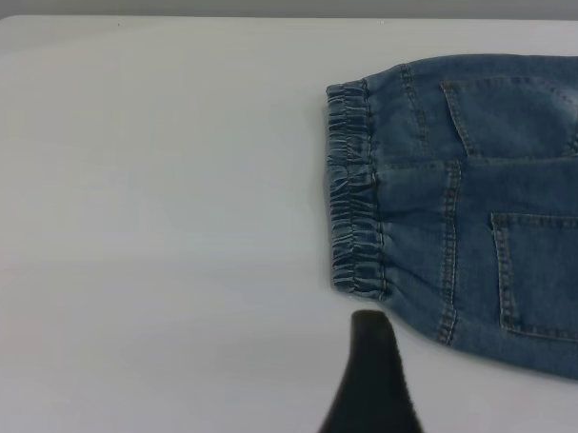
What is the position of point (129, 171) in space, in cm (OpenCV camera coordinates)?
(-15.2, -4.3, 56.2)

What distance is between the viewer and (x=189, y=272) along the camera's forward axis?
0.493 meters

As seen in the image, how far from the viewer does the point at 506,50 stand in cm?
68.4

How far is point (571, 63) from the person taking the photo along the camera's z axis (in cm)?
65.0

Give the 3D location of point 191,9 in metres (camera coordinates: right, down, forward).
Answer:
(-0.122, -0.262, 0.744)

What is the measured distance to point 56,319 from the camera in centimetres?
46.7

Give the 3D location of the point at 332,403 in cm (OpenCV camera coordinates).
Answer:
(3.2, 13.7, 42.6)

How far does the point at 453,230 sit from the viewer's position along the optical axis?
509 millimetres

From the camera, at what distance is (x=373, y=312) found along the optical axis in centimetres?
47.2

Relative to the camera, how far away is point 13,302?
1.563ft

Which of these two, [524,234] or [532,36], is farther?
[532,36]

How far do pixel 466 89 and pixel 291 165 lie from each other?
20.9 centimetres

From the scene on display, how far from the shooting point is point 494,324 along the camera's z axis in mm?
460

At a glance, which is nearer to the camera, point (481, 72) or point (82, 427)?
point (82, 427)

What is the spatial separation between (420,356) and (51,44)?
0.533 meters

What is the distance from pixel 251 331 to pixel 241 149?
7.81 inches

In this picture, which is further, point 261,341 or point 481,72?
point 481,72

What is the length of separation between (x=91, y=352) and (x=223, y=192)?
0.600 ft

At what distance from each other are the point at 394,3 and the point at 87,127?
40.9cm

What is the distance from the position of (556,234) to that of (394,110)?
0.195 meters

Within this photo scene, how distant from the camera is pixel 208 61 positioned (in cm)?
66.3
